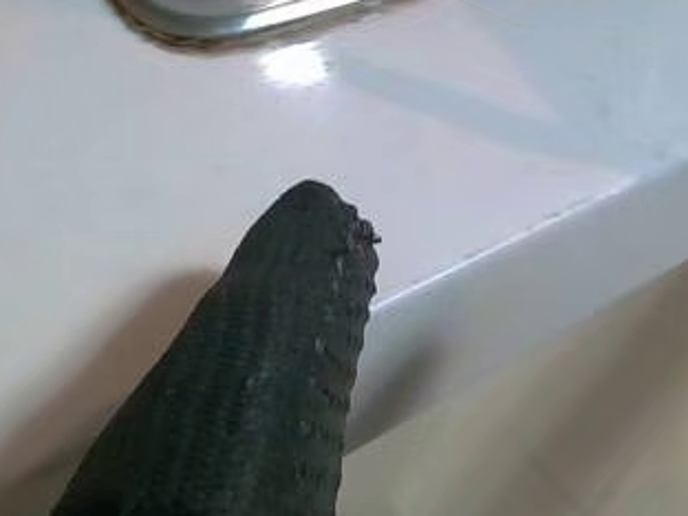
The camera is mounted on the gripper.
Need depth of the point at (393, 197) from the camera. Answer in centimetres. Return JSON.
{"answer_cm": 14.8}
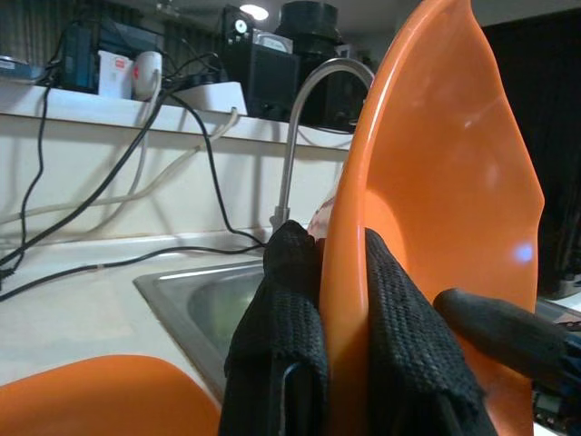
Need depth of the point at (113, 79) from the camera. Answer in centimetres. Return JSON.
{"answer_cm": 53.2}
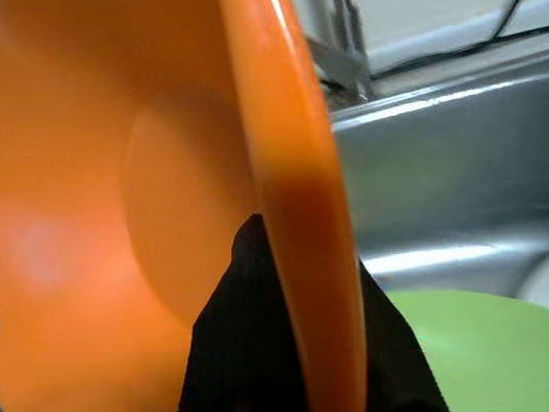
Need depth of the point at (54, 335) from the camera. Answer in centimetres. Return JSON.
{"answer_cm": 17.8}
